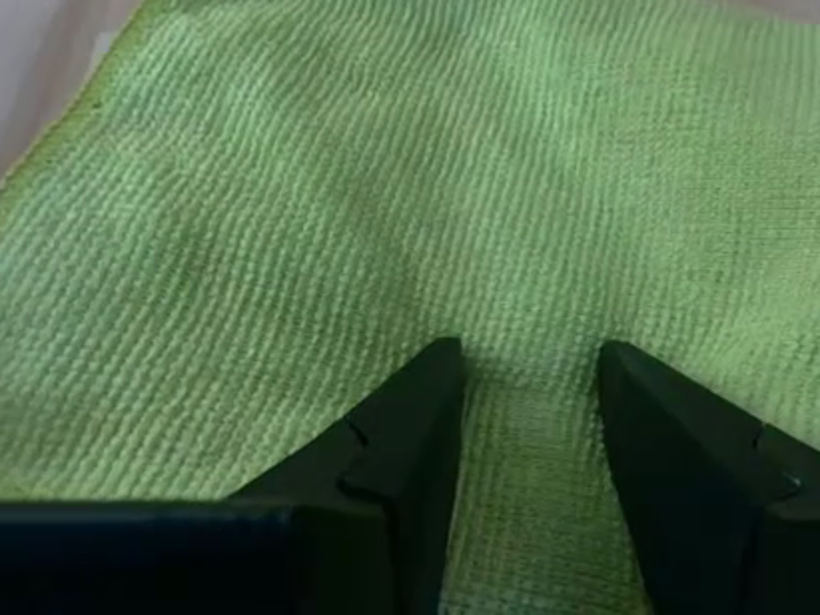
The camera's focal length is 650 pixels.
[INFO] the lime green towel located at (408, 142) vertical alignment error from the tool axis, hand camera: up by 0.036 m
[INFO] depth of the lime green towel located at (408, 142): 0.116 m
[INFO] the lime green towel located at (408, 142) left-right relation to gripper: left
